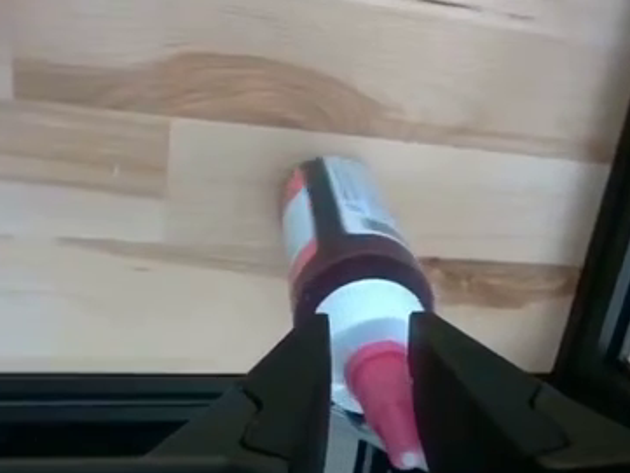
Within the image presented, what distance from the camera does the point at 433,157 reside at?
0.728ft

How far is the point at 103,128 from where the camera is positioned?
19.2 centimetres

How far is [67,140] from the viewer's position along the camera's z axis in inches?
7.50

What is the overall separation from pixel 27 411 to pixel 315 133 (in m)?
0.14

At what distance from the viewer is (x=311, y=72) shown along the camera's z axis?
0.658 ft

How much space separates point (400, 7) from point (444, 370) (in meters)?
0.15

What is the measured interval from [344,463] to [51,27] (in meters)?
0.20

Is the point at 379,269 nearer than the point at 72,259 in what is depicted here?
Yes

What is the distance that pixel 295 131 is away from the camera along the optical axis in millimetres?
206

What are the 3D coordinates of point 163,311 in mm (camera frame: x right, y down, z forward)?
(-58, 29, 217)

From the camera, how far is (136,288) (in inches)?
8.36

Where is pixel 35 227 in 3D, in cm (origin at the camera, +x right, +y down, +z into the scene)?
(-9.6, -0.3, 19.7)

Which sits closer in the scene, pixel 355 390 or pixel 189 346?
pixel 355 390

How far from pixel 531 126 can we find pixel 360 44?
0.08m

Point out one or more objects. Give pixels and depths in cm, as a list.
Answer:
- red-capped bottle [339,234]: 14.9 cm

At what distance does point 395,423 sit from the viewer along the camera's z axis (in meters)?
0.10

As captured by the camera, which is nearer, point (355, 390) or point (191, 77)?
point (355, 390)

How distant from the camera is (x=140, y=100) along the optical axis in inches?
7.54
